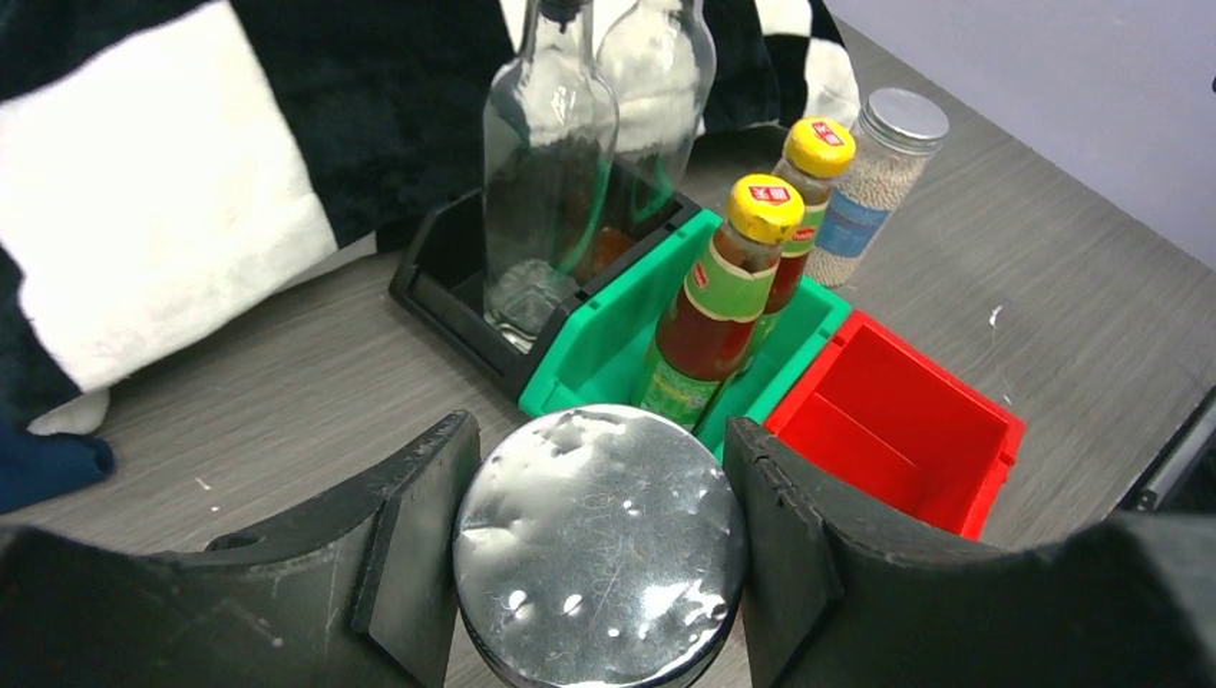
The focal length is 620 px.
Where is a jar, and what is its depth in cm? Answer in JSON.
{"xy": [901, 128], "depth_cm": 40.0}
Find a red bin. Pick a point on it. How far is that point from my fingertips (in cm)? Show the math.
Where the fingertips would meet: at (597, 422), depth ~ 14.9 cm
Red bin: at (879, 416), depth ~ 41.8 cm
Ahead = object depth - fingertip depth = 41.8 - 14.9 = 26.9 cm
Right of the fingertips ~ 18.7 cm
Down from the fingertips ~ 2.8 cm
Straight-line distance = sqrt(ahead**2 + right**2 + down**2) = sqrt(26.9**2 + 18.7**2 + 2.8**2) = 32.9 cm
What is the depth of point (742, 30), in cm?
46.8
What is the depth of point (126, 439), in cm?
35.2
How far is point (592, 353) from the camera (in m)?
0.395
